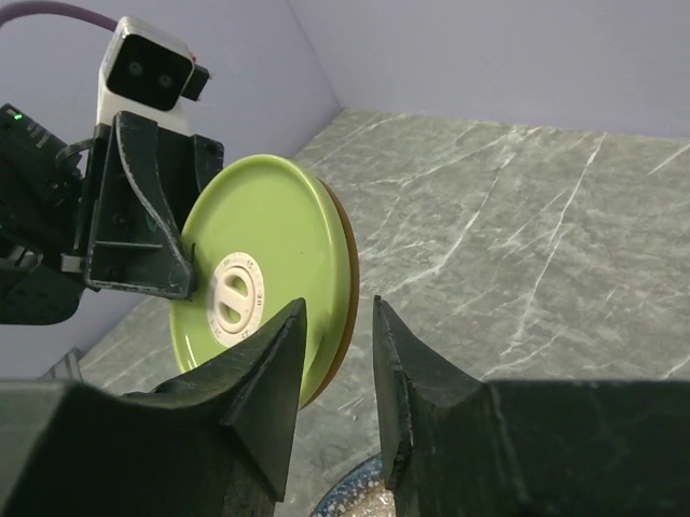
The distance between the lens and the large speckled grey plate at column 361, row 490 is 13.8 inches.
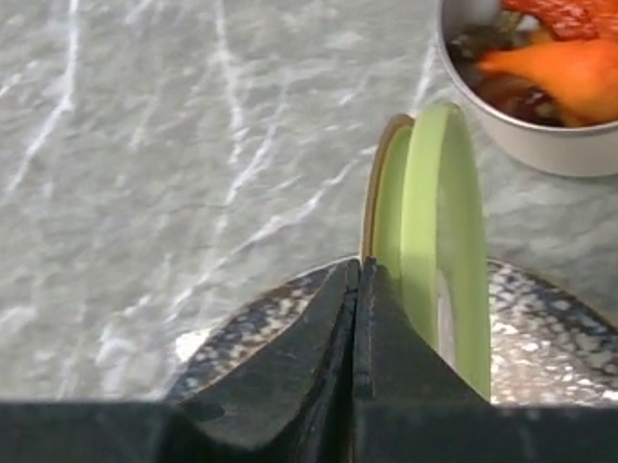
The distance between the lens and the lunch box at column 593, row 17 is 10.2 inches.
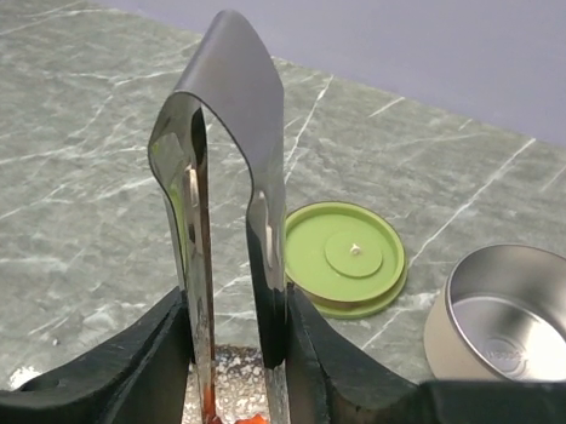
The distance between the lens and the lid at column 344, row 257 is 15.4 inches.
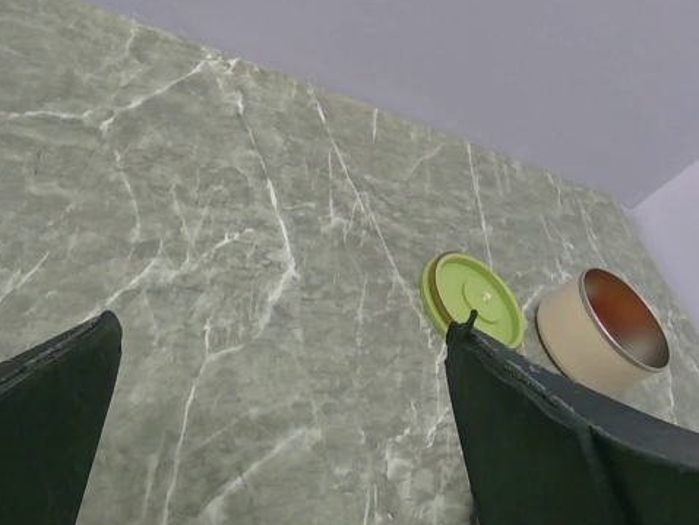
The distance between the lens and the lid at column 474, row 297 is 21.4 inches.
